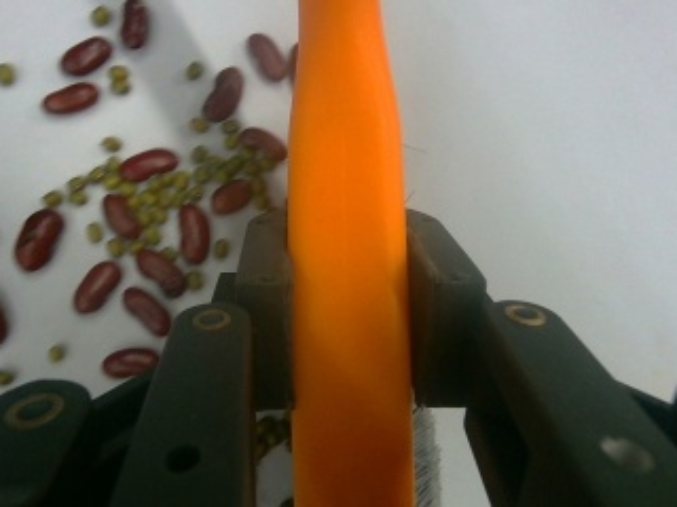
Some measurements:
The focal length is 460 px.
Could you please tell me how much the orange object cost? I'm sorry, but I can't tell its price from the photo.
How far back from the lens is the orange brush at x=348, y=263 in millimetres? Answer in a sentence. It's 68 mm away.
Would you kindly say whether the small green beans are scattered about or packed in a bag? Scattered about loosely.
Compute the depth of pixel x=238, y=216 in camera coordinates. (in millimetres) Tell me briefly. Roughly 132 mm.
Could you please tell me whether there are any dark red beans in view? Yes, there are.
